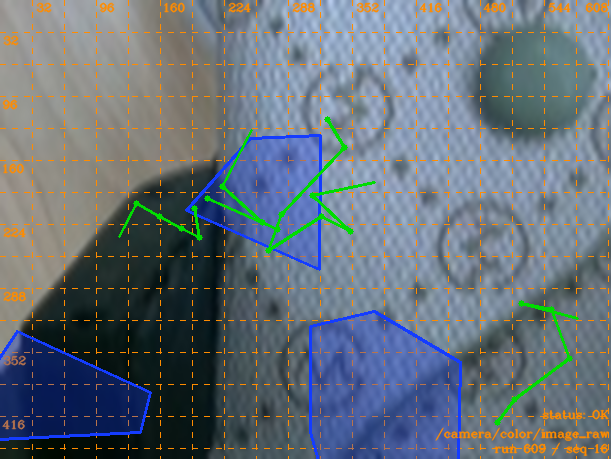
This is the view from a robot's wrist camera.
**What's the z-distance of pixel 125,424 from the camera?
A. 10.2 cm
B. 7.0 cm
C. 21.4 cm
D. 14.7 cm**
B. 7.0 cm

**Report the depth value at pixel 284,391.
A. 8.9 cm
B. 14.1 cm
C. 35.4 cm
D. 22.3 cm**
A. 8.9 cm

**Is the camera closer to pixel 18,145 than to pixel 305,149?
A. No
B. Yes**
A. No

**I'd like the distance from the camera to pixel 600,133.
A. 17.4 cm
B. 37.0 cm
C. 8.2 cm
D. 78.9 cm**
C. 8.2 cm

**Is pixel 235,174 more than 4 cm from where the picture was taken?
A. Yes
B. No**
A. Yes

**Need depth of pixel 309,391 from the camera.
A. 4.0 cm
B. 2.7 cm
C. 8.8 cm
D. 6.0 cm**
C. 8.8 cm

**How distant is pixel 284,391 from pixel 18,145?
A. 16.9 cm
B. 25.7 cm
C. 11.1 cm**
A. 16.9 cm

